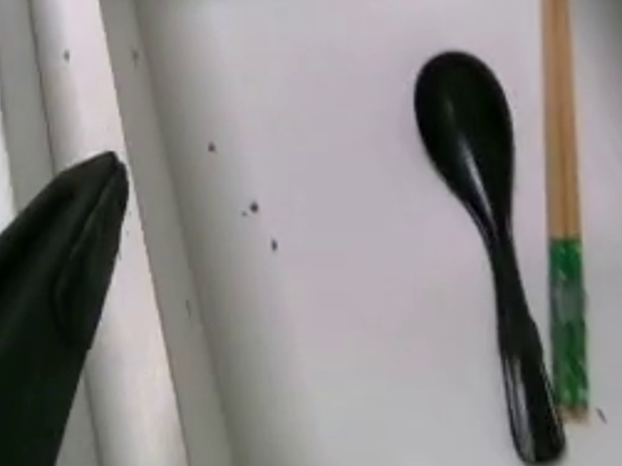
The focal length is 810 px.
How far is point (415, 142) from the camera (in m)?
0.347
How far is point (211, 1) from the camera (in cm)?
37.7
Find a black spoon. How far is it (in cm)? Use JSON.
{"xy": [467, 127], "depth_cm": 32.7}
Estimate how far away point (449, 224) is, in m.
0.332
